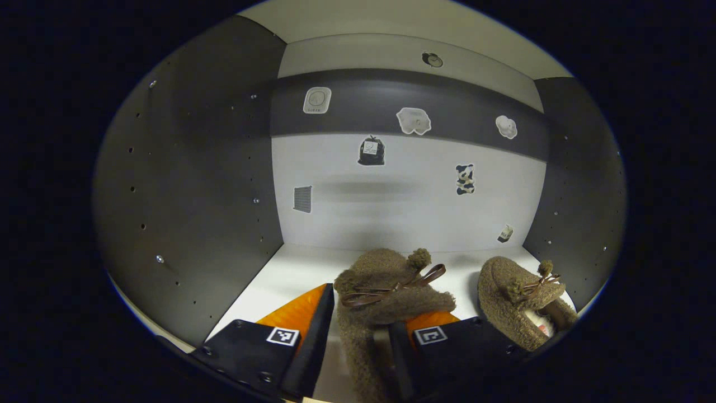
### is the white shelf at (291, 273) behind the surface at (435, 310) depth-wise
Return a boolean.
True

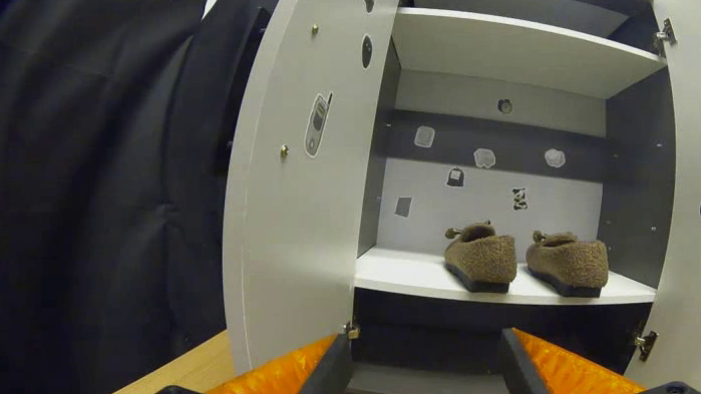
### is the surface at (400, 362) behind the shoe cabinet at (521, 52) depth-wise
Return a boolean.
True

